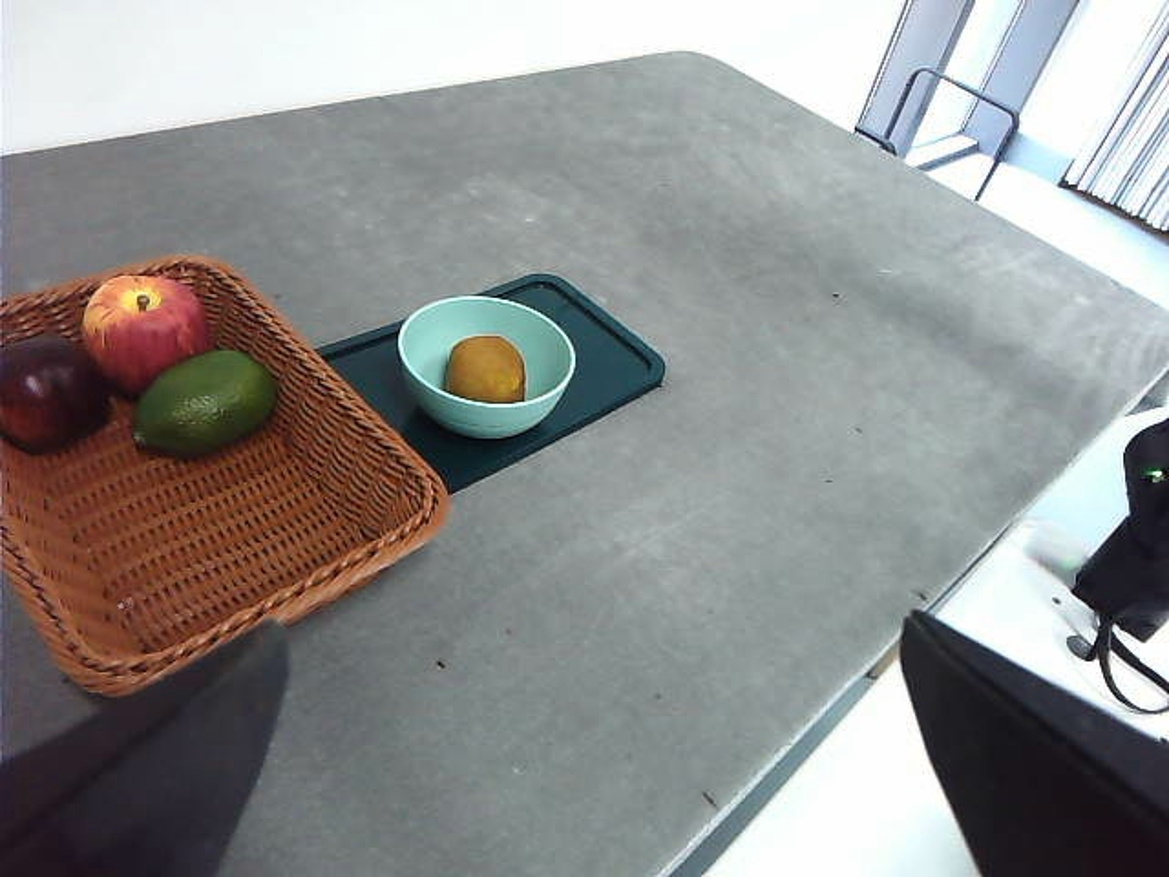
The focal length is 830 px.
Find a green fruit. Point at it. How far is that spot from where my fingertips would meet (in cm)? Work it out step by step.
Where the fingertips would meet: at (605, 639), depth ≈ 12.3 cm
Green fruit: at (209, 401), depth ≈ 48.4 cm
Forward = object depth − fingertip depth = 48.4 − 12.3 = 36.1 cm
Right of the fingertips ≈ -22.7 cm
Down from the fingertips ≈ -5.2 cm
Total distance = √(forward² + right² + down²) = √(36.1² + (-22.7)² + (-5.2)²) = 43.0 cm
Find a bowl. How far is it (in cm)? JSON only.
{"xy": [435, 327], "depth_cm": 59.3}
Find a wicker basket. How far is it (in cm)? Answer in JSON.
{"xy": [143, 558], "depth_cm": 45.5}
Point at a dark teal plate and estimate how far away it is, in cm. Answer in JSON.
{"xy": [618, 366], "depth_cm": 66.7}
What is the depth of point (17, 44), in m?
0.67
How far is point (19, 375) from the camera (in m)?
0.46
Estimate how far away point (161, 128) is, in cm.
79.7
